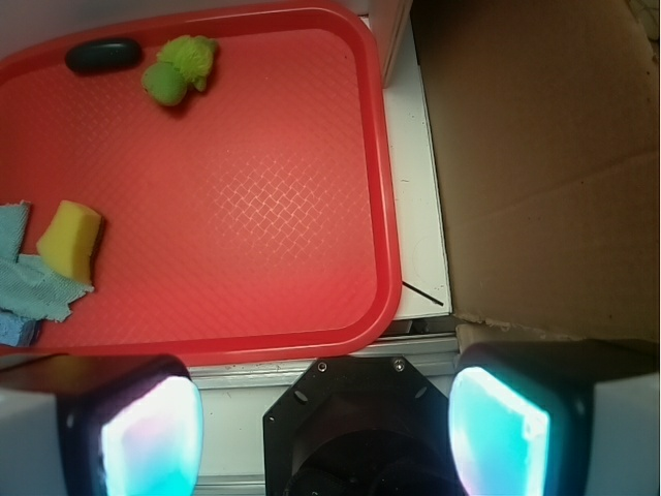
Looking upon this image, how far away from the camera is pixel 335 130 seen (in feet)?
0.988

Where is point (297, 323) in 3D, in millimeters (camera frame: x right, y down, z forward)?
(-14, 60, 290)

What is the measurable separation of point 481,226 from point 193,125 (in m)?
0.257

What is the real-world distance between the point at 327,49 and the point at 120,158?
21.5cm

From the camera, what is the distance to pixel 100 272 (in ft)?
0.975

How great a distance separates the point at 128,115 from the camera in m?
0.306

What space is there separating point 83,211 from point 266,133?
172mm

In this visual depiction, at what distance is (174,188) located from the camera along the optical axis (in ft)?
0.986

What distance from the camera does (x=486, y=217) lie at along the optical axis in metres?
0.235

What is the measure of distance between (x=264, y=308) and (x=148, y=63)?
10.03 inches

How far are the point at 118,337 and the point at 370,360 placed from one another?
0.219 m

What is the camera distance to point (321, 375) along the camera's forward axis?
273mm

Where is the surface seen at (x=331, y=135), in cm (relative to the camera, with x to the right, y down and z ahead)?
(1.5, -10.4, 30.1)

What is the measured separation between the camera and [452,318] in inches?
11.47

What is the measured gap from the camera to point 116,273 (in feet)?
0.973

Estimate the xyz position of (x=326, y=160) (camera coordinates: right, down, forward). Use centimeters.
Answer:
(1.1, -8.1, 29.9)

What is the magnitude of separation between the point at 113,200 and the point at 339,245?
0.208m

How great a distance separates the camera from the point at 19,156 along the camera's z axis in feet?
1.007
